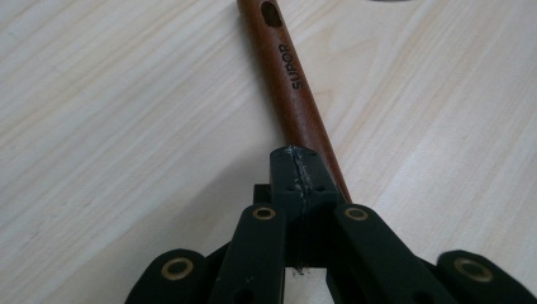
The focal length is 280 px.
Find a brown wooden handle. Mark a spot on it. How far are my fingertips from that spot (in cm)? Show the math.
Where the fingertips would meet: pixel (292, 170), depth: about 11.4 cm
Brown wooden handle: pixel (296, 112), depth: about 9.8 cm
Forward = object depth - fingertip depth = 9.8 - 11.4 = -1.6 cm
Right of the fingertips: about 0.0 cm
Down from the fingertips: about -2.2 cm
Straight-line distance = sqrt(forward^2 + right^2 + down^2) = sqrt((-1.6)^2 + 0.0^2 + (-2.2)^2) = 2.7 cm
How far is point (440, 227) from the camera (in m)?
0.125
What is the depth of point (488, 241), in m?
0.126
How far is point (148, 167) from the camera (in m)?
0.116
